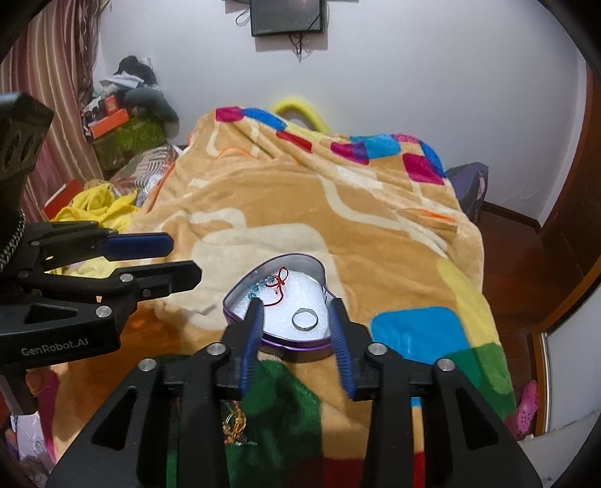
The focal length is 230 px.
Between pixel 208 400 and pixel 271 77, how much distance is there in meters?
1.486

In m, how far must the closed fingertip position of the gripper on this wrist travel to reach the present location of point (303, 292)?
0.084

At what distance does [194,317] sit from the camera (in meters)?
0.205

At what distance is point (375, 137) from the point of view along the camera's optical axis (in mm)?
627

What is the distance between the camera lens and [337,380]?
6.37 inches

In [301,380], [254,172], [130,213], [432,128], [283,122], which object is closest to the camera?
[301,380]

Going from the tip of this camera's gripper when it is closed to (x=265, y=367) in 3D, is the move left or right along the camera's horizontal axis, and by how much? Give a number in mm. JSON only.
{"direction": "left", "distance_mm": 23}

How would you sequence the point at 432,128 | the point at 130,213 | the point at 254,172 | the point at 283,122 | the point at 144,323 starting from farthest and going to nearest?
the point at 432,128 > the point at 283,122 > the point at 130,213 > the point at 254,172 > the point at 144,323

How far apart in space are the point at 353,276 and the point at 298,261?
63mm

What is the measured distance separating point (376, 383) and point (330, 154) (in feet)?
2.059

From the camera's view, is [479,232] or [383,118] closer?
[479,232]

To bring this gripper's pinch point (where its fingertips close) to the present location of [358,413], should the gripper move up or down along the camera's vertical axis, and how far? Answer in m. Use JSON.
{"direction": "down", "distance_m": 0.088}

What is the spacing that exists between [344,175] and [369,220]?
0.850ft

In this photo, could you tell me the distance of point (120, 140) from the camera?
1089 mm

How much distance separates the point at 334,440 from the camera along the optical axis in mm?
122

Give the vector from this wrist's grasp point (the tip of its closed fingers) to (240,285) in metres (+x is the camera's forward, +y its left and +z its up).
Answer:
(0.073, 0.047, 0.004)

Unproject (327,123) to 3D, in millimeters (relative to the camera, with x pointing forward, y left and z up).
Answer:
(1238, -211, 749)

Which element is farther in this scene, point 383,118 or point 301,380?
point 383,118

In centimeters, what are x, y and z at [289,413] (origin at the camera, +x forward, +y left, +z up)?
(14.1, 0.3, -12.3)

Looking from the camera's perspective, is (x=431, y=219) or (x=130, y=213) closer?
(x=431, y=219)

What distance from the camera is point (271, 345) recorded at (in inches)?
6.64

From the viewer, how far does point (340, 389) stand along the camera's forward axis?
0.155 metres

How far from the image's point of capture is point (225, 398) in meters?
0.064

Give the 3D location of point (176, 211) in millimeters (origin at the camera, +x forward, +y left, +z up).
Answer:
(327, 181, 58)

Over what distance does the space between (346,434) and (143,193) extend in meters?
0.763

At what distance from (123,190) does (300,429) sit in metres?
1.090

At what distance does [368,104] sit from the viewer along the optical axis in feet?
3.567
